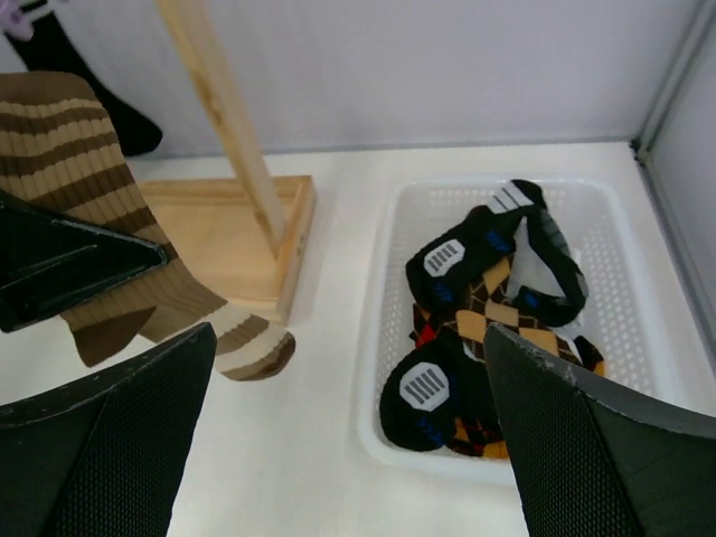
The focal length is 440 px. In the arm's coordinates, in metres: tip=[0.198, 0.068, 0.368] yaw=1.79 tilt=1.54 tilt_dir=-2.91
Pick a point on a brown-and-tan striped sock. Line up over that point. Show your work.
Brown-and-tan striped sock: at (63, 165)
Where the gripper would land: (401, 515)
Gap right in the picture ≈ -0.166 m
Gap up in the picture ≈ 0.123 m
Picture right, in the arm's axes = (cos(yaw), sin(yaw)) = (cos(1.79), sin(1.79)) = (-0.217, 0.976)
Picture up, in the arm's axes = (-sin(yaw), cos(yaw)) = (-0.976, -0.217)
Move = gap right × picture right + gap up × picture up = -0.166 × (-0.217, 0.976) + 0.123 × (-0.976, -0.217) = (-0.084, -0.189) m
Target = tip + move = (0.198, 0.068) + (-0.084, -0.189) = (0.114, -0.121) m
Distance to move = √((-0.084)² + (-0.189)²) = 0.207 m
Lined up before the move (within 0.02 m)? 0.207 ≥ 0.02, so no
